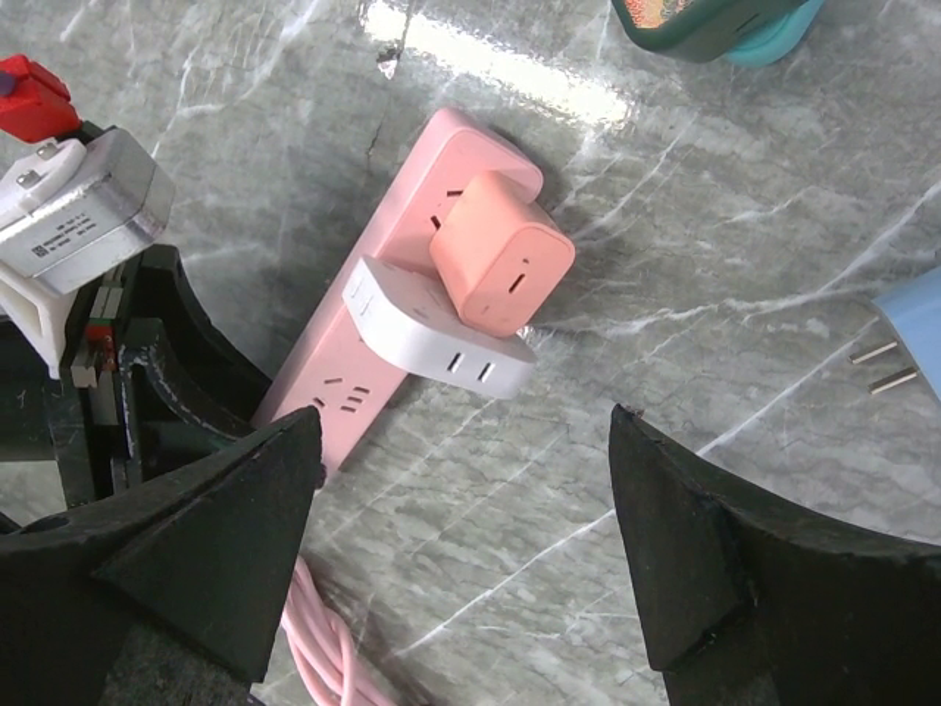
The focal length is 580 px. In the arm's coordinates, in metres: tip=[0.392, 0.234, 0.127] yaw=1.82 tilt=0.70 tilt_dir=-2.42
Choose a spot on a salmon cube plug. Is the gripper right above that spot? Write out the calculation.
Salmon cube plug: pixel (502, 252)
Where the gripper would land: (529, 360)
Error right in the image ≈ -0.007 m
Error up in the image ≈ 0.038 m
Image right, in the arm's axes = (cos(yaw), sin(yaw)) = (cos(1.82), sin(1.82)) = (-0.247, 0.969)
Image up, in the arm's axes = (-sin(yaw), cos(yaw)) = (-0.969, -0.247)
Move = error right × image right + error up × image up = -0.007 × (-0.247, 0.969) + 0.038 × (-0.969, -0.247) = (-0.035, -0.016) m
New position = tip + move = (0.392, 0.234) + (-0.035, -0.016) = (0.357, 0.218) m
Length of the move = √((-0.035)² + (-0.016)²) = 0.038 m
Lined up (within 0.02 m)? 0.038 ≥ 0.02, so no
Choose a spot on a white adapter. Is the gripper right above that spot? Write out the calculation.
White adapter: pixel (437, 331)
Where the gripper would land: (529, 360)
Error right in the image ≈ -0.021 m
Error up in the image ≈ 0.015 m
Image right, in the arm's axes = (cos(yaw), sin(yaw)) = (cos(1.82), sin(1.82)) = (-0.247, 0.969)
Image up, in the arm's axes = (-sin(yaw), cos(yaw)) = (-0.969, -0.247)
Move = error right × image right + error up × image up = -0.021 × (-0.247, 0.969) + 0.015 × (-0.969, -0.247) = (-0.009, -0.024) m
New position = tip + move = (0.392, 0.234) + (-0.009, -0.024) = (0.383, 0.210) m
Length of the move = √((-0.009)² + (-0.024)²) = 0.026 m
Lined up (within 0.02 m)? 0.026 ≥ 0.02, so no
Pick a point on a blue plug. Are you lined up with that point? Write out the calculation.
Blue plug: pixel (912, 331)
Where the gripper would land: (529, 360)
Error right in the image ≈ 0.119 m
Error up in the image ≈ 0.014 m
Image right, in the arm's axes = (cos(yaw), sin(yaw)) = (cos(1.82), sin(1.82)) = (-0.247, 0.969)
Image up, in the arm's axes = (-sin(yaw), cos(yaw)) = (-0.969, -0.247)
Move = error right × image right + error up × image up = 0.119 × (-0.247, 0.969) + 0.014 × (-0.969, -0.247) = (-0.043, 0.112) m
New position = tip + move = (0.392, 0.234) + (-0.043, 0.112) = (0.349, 0.346) m
Length of the move = √((-0.043)² + 0.112²) = 0.120 m
Lined up (within 0.02 m)? 0.120 ≥ 0.02, so no
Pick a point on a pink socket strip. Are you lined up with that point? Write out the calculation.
Pink socket strip: pixel (333, 374)
Where the gripper would land: (529, 360)
Error right in the image ≈ -0.089 m
Error up in the image ≈ -0.019 m
Image right, in the arm's axes = (cos(yaw), sin(yaw)) = (cos(1.82), sin(1.82)) = (-0.247, 0.969)
Image up, in the arm's axes = (-sin(yaw), cos(yaw)) = (-0.969, -0.247)
Move = error right × image right + error up × image up = -0.089 × (-0.247, 0.969) + (-0.019) × (-0.969, -0.247) = (0.040, -0.082) m
New position = tip + move = (0.392, 0.234) + (0.040, -0.082) = (0.432, 0.152) m
Length of the move = √(0.040² + (-0.082)²) = 0.091 m
Lined up (within 0.02 m)? 0.091 ≥ 0.02, so no
